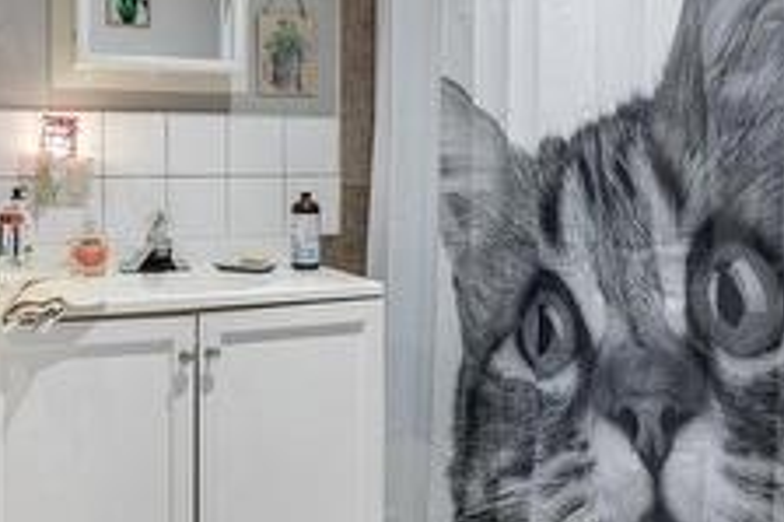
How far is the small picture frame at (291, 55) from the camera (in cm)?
214.5
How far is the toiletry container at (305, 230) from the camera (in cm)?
200.2
